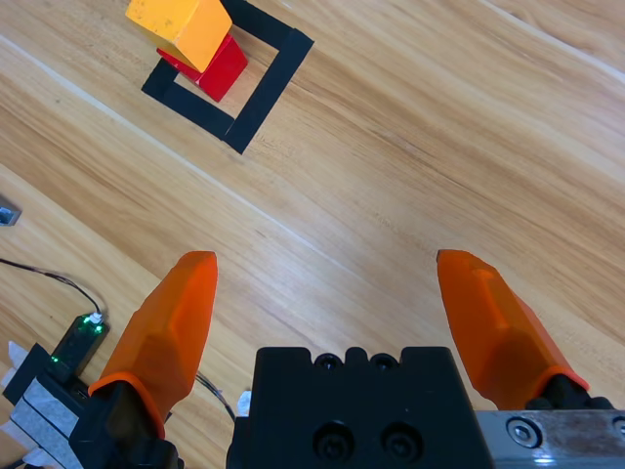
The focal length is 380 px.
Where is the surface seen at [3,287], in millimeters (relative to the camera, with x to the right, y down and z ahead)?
(-265, 39, 325)

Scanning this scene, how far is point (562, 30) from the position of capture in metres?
0.266

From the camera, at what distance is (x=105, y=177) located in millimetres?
312

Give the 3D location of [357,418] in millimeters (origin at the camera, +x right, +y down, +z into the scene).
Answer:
(8, 31, 68)

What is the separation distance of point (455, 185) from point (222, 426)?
0.257m

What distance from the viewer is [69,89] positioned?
316 millimetres

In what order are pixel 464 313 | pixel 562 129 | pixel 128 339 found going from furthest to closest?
1. pixel 562 129
2. pixel 464 313
3. pixel 128 339

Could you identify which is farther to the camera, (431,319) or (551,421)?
(431,319)

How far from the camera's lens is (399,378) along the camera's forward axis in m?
0.075

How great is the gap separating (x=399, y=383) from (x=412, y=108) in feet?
0.814

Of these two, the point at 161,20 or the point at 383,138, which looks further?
the point at 383,138

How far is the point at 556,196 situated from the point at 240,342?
0.836 feet

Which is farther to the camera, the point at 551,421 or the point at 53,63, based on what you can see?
the point at 53,63

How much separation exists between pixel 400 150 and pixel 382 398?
9.34 inches

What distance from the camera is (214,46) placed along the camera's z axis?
24.8 centimetres

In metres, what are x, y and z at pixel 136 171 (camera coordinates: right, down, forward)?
(-0.143, -0.058, 0.309)

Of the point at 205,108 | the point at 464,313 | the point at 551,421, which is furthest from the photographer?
the point at 205,108

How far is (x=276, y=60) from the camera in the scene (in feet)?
0.962

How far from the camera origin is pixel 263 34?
295mm

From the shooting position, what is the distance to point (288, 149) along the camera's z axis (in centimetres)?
29.2

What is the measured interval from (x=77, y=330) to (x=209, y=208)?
0.474 ft

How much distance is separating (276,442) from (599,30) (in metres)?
0.338

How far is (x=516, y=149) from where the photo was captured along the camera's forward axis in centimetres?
27.1
